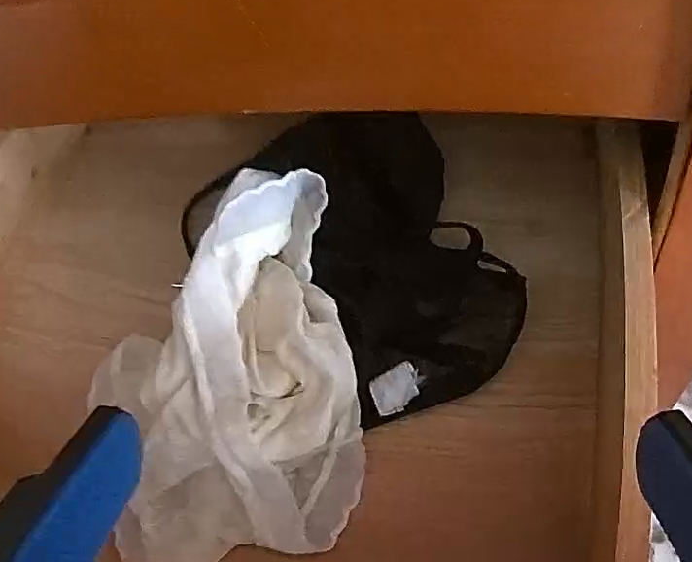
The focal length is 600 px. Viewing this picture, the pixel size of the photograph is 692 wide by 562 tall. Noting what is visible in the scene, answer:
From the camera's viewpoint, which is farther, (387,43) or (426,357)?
(426,357)

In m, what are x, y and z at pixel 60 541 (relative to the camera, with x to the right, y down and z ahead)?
(-0.045, 0.042, 0.080)

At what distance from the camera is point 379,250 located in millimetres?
260

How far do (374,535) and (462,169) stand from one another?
18.3 centimetres

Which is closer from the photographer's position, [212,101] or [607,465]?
[607,465]

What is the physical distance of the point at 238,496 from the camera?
21.7cm

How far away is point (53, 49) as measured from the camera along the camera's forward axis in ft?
0.640

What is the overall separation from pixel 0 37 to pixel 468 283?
0.219m

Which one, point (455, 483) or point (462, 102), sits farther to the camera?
point (455, 483)

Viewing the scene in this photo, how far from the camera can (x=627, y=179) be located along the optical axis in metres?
0.198

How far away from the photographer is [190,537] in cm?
22.3

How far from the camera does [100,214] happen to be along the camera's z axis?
0.344 m

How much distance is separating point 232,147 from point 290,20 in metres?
0.186

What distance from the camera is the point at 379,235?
26.3 cm

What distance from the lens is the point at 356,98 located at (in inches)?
7.34

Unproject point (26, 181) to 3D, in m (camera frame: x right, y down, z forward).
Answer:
(-0.210, -0.061, 0.346)

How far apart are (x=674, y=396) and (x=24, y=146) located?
0.427 meters
